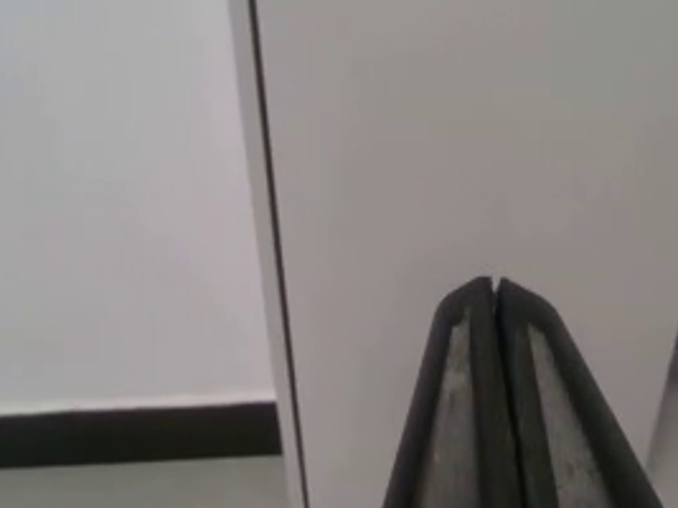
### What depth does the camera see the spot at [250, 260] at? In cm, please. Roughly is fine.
70 centimetres

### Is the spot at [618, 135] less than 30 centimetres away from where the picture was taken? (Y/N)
N

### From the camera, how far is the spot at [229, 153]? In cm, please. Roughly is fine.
65 centimetres

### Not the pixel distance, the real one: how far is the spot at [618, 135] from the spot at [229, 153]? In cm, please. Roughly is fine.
34 centimetres

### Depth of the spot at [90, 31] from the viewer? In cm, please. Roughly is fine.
61 centimetres

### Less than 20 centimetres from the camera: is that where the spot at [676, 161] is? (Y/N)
N

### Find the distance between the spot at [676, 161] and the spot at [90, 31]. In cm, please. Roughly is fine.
41 centimetres

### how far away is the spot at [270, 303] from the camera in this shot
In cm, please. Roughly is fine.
42 centimetres

